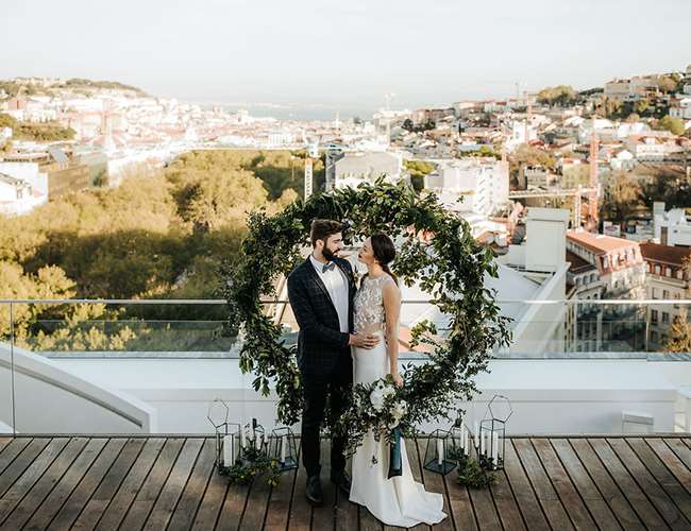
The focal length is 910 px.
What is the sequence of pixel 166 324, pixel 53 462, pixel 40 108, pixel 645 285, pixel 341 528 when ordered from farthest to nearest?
pixel 40 108, pixel 645 285, pixel 166 324, pixel 53 462, pixel 341 528

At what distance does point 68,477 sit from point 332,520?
1137 millimetres

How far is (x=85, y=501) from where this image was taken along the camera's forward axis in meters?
3.44

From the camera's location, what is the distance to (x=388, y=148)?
116 ft

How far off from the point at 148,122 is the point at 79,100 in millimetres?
3028

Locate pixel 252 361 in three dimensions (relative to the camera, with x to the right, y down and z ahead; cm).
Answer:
(-39, 40, 379)

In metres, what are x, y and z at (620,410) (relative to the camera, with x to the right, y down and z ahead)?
(1.37, 0.72, 4.52)

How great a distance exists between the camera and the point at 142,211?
3381cm

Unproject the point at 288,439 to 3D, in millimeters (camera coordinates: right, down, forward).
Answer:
(-243, 744, 3875)

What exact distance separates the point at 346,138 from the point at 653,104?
12251 mm

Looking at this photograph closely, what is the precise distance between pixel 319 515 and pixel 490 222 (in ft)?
84.8

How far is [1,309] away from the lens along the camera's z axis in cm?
515

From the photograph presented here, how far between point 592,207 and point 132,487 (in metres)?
32.1

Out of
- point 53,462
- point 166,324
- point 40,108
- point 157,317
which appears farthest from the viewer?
point 40,108

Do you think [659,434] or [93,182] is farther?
[93,182]

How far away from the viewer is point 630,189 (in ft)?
111

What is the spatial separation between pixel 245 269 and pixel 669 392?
2.26 metres

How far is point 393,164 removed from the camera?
33.2 meters

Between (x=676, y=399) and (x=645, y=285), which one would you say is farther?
(x=645, y=285)

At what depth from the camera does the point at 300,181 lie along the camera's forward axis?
36.3 m

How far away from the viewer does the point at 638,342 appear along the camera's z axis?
17.3 feet

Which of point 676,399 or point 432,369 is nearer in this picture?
point 432,369

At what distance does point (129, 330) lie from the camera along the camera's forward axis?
16.7ft
